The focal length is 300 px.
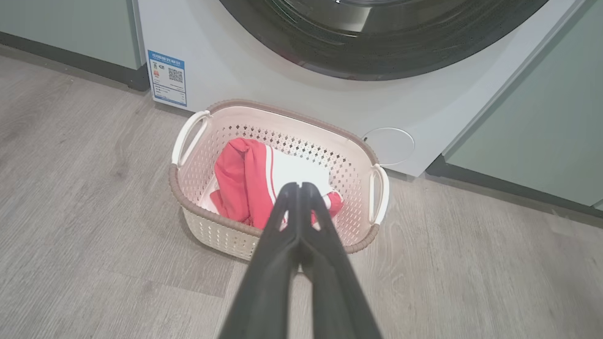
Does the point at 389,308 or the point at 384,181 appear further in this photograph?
the point at 389,308

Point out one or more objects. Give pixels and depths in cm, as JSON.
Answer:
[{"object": "basket", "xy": [193, 187], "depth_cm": 48.7}]

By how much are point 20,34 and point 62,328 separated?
1.909ft

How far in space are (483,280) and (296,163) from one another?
1.534ft

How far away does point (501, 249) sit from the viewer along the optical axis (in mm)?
674

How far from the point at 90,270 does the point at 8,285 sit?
106 millimetres

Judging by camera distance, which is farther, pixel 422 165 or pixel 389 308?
pixel 422 165

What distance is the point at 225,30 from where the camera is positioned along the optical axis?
50.6 centimetres

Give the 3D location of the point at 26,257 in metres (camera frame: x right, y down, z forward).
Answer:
(-0.414, 0.132, 0.440)

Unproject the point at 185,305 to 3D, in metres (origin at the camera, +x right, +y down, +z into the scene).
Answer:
(-0.176, 0.205, 0.449)

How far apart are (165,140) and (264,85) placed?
24.7cm

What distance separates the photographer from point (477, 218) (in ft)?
2.36

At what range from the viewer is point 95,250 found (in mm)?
470

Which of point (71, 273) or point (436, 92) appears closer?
point (71, 273)

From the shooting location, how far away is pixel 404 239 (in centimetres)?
62.6

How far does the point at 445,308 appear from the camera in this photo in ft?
1.79

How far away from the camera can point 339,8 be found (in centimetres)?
43.1

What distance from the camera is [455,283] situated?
58.6 centimetres
